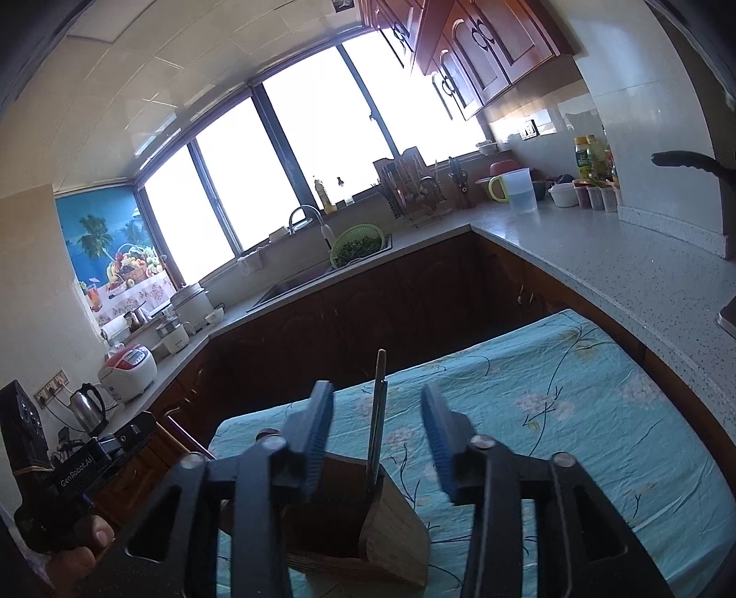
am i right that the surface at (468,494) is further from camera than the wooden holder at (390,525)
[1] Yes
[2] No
2
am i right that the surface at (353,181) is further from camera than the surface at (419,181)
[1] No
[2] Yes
2
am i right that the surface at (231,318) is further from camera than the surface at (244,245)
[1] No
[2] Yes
1
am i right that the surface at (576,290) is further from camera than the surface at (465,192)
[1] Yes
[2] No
2
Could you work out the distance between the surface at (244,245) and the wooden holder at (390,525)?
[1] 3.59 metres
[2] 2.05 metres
2
